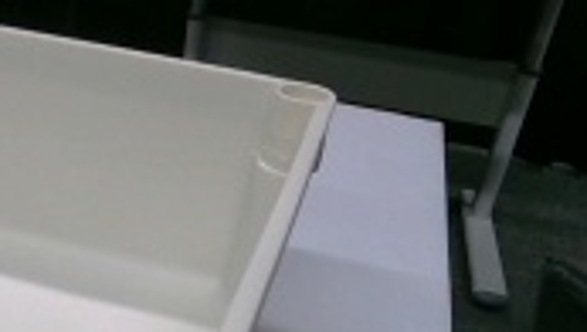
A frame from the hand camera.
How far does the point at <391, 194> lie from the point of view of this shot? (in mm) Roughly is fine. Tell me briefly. Close to 383 mm.
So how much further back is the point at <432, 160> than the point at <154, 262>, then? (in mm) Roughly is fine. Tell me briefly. by 166 mm
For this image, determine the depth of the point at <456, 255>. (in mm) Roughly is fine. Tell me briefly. Close to 1949 mm.
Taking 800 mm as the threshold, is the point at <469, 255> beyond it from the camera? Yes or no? Yes
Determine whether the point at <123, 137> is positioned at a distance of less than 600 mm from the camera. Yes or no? Yes
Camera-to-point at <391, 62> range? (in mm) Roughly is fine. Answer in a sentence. It's 1981 mm away.
